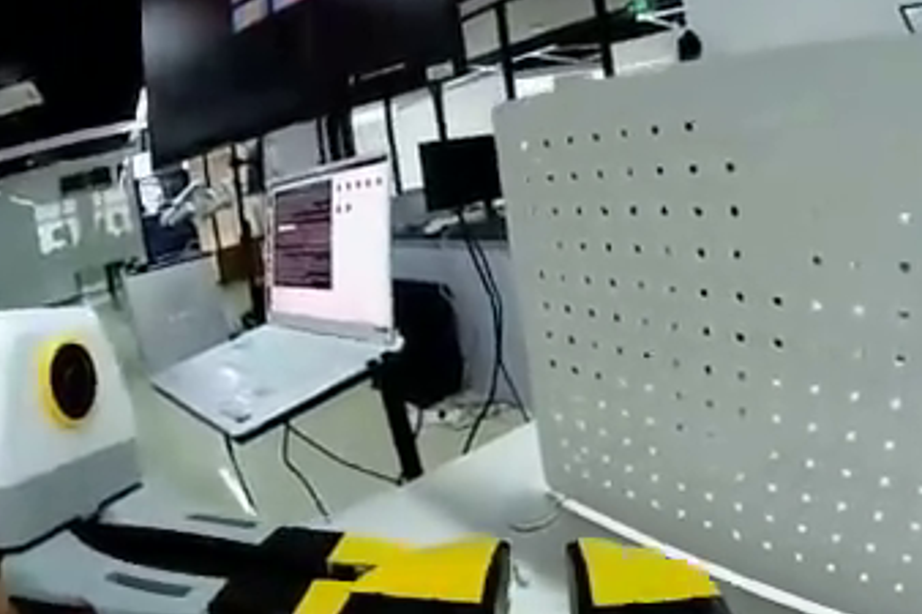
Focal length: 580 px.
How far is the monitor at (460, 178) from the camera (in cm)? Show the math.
Physical span ≈ 32.7 cm
Edges: (455, 140), (465, 205)
Span in pixels = sqrt((465 - 455)^2 + (205 - 140)^2) = 66 px
Depth = focal length * physical span / span in pixels = 580 * 32.7 / 66 = 287.4 cm
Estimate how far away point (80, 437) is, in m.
0.128
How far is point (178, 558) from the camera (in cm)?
12.4
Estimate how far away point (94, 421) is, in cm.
13.6
